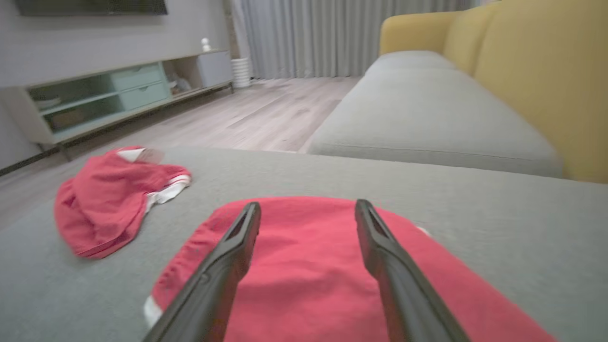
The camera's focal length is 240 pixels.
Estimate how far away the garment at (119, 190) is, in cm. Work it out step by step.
Real span ≈ 13.9 cm
Endpoints: (66, 242), (148, 162)
Apparent span = √((148 − 66)² + (242 − 162)²) = 115 px
Depth = focal length × real span / apparent span = 240 × 13.9 / 115 = 29.0 cm
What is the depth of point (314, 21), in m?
3.143
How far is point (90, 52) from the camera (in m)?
1.777
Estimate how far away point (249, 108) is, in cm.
228.1
